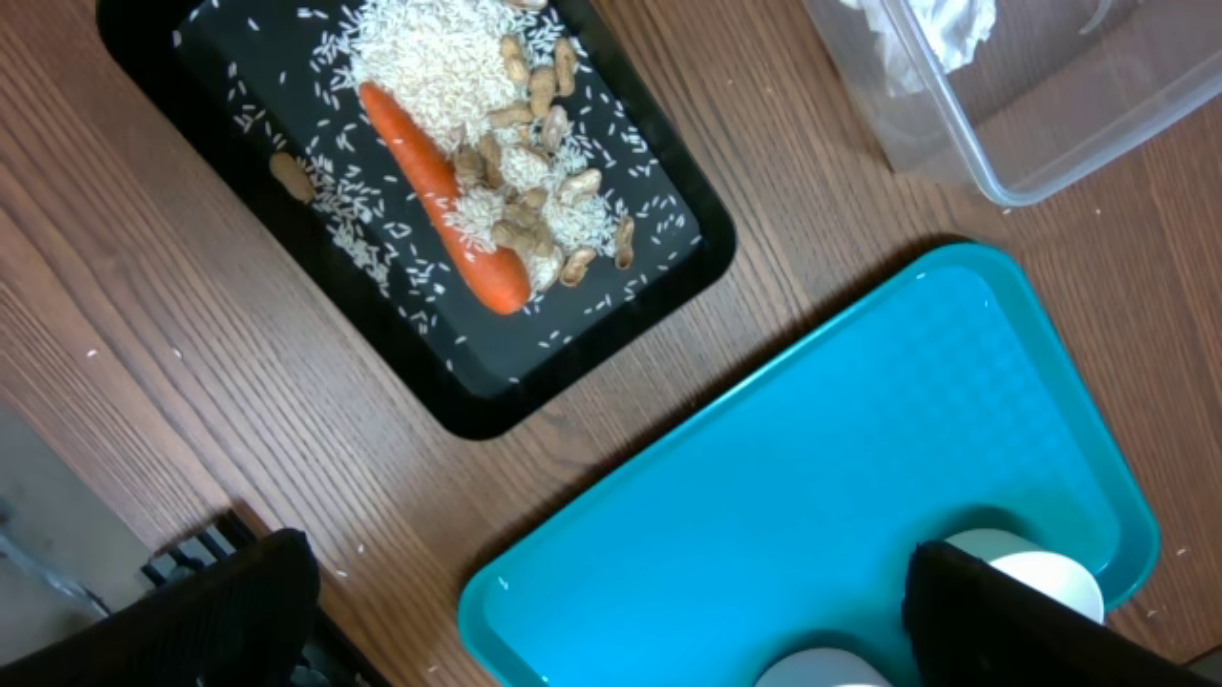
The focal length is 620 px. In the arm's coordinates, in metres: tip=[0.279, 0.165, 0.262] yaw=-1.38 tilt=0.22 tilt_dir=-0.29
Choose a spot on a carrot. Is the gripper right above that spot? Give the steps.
Carrot: pixel (493, 273)
Spot straight below the gripper: (563, 285)
Error right in the picture ≈ -0.037 m
Error up in the picture ≈ 0.009 m
Picture right, in the arm's axes = (cos(yaw), sin(yaw)) = (cos(-1.38), sin(-1.38)) = (0.190, -0.982)
Picture up, in the arm's axes = (-sin(yaw), cos(yaw)) = (0.982, 0.190)
Move = error right × picture right + error up × picture up = -0.037 × (0.190, -0.982) + 0.009 × (0.982, 0.190) = (0.002, 0.038) m
Goal = tip + move = (0.279, 0.165) + (0.002, 0.038) = (0.281, 0.203) m
Length of the move = √(0.002² + 0.038²) = 0.038 m
Lined up (within 0.02 m)? 0.038 ≥ 0.02, so no
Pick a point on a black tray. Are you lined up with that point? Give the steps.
Black tray: pixel (482, 380)
Spot straight below the gripper: (563, 285)
Error right in the picture ≈ -0.049 m
Error up in the picture ≈ -0.058 m
Picture right, in the arm's axes = (cos(yaw), sin(yaw)) = (cos(-1.38), sin(-1.38)) = (0.190, -0.982)
Picture up, in the arm's axes = (-sin(yaw), cos(yaw)) = (0.982, 0.190)
Move = error right × picture right + error up × picture up = -0.049 × (0.190, -0.982) + (-0.058) × (0.982, 0.190) = (-0.066, 0.037) m
Goal = tip + move = (0.279, 0.165) + (-0.066, 0.037) = (0.213, 0.202) m
Length of the move = √((-0.066)² + 0.037²) = 0.076 m
Lined up (within 0.02 m)? 0.076 ≥ 0.02, so no
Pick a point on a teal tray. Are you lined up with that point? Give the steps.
Teal tray: pixel (913, 430)
Spot straight below the gripper: (563, 285)
Error right in the picture ≈ 0.224 m
Error up in the picture ≈ -0.096 m
Picture right, in the arm's axes = (cos(yaw), sin(yaw)) = (cos(-1.38), sin(-1.38)) = (0.190, -0.982)
Picture up, in the arm's axes = (-sin(yaw), cos(yaw)) = (0.982, 0.190)
Move = error right × picture right + error up × picture up = 0.224 × (0.190, -0.982) + (-0.096) × (0.982, 0.190) = (-0.052, -0.238) m
Goal = tip + move = (0.279, 0.165) + (-0.052, -0.238) = (0.227, -0.073) m
Length of the move = √((-0.052)² + (-0.238)²) = 0.244 m
Lined up (within 0.02 m)? 0.244 ≥ 0.02, so no
